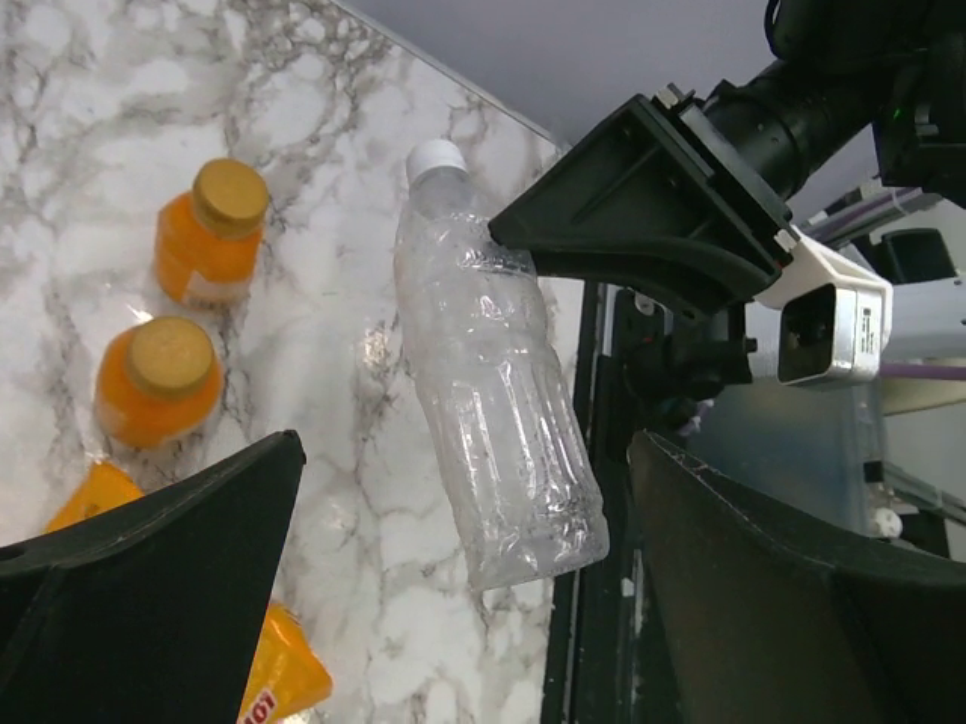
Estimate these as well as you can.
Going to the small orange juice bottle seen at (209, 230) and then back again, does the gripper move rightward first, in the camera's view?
No.
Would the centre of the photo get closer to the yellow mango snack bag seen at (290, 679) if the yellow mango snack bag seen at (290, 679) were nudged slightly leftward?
No.
